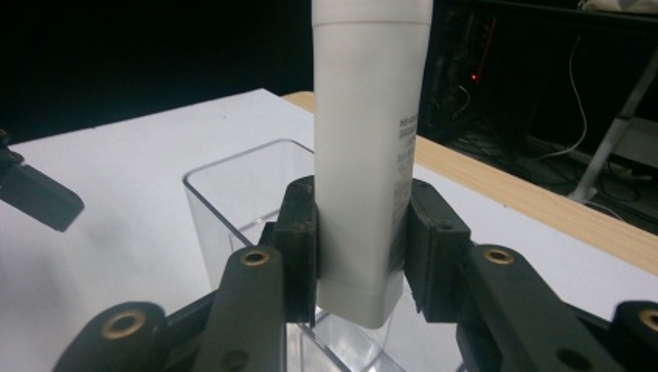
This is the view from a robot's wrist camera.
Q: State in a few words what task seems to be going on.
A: Moving a white bottle into or out of a clear container.
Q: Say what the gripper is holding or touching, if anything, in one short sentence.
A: The gripper is holding a white bottle-like object with small printed text on its side.
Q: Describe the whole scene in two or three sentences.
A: A black two-jawed gripper is above a table with a white surface and a light wood edge, with a white bottle-like object and a clear open container in view. Part of another dark mechanical piece shows at the left edge. The background is dark, with loose cables and a small red light on the right.
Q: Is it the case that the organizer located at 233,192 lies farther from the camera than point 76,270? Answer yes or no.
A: no
